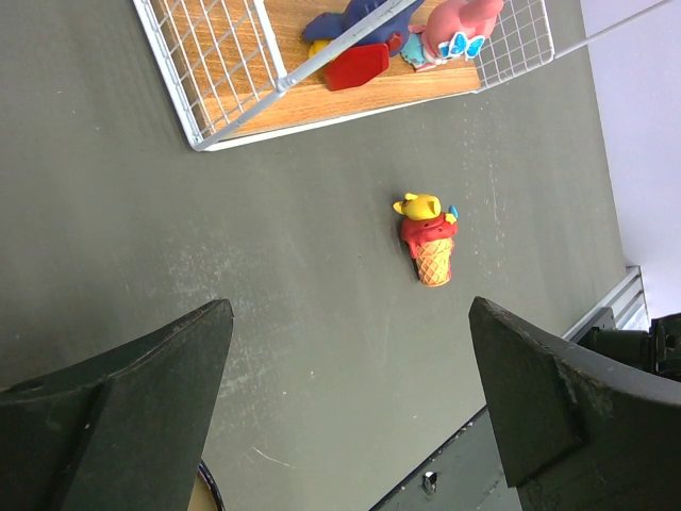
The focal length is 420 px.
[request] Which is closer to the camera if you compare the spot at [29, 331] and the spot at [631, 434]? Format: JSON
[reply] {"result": "spot at [631, 434]"}
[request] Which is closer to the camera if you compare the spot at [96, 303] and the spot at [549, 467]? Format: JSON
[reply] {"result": "spot at [549, 467]"}
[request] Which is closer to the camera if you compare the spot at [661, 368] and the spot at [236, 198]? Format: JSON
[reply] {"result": "spot at [236, 198]"}
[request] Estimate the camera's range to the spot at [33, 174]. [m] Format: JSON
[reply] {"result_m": 0.164}
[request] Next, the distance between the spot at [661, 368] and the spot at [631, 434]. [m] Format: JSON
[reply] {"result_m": 0.492}
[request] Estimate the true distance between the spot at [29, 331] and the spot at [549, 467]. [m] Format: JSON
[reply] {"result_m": 0.181}
